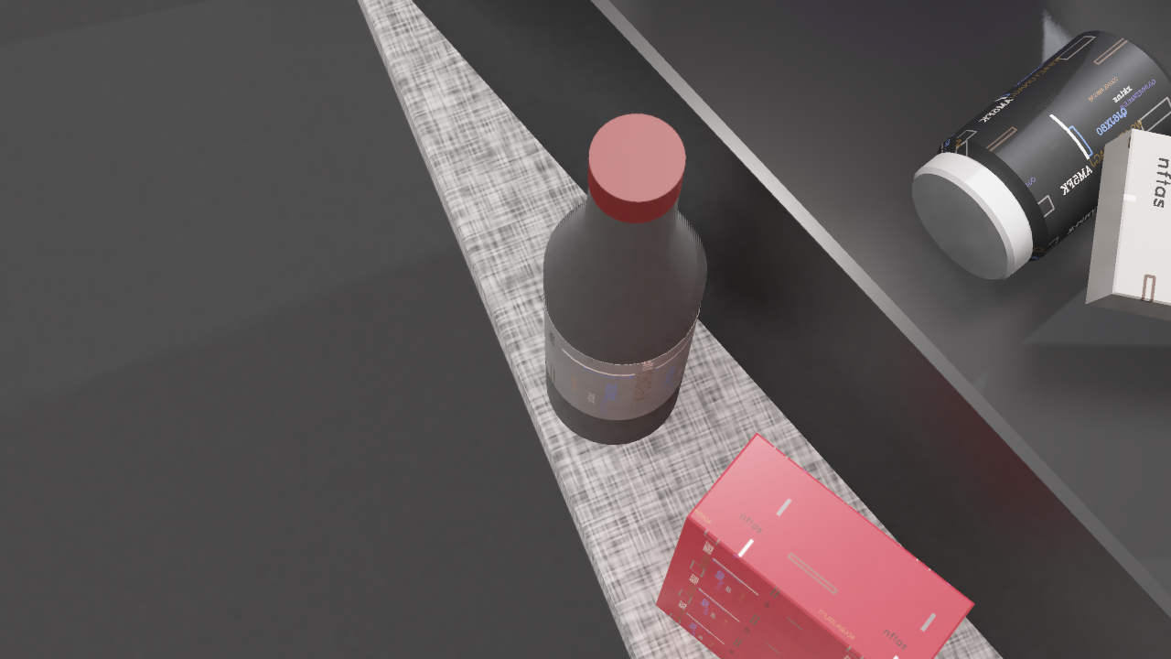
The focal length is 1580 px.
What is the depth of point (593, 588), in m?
1.42
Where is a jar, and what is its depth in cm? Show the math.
Pixel: (1039, 154)
Opposite edges: (939, 244), (1159, 61)
Span in the image = sqrt((1159 - 939)^2 + (244 - 61)^2) = 286 px
Physical span ≈ 12.2 cm
Depth = focal length * physical span / span in the image = 1580 * 12.2 / 286 = 67.4 cm
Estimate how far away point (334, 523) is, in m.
1.43
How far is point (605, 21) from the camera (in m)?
0.58
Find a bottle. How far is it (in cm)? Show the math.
Pixel: (623, 287)
Opposite edges: (543, 279), (705, 279)
Span in the image = 705 - 543 = 162 px
Physical span ≈ 5.8 cm
Depth = focal length * physical span / span in the image = 1580 * 5.8 / 162 = 56.6 cm
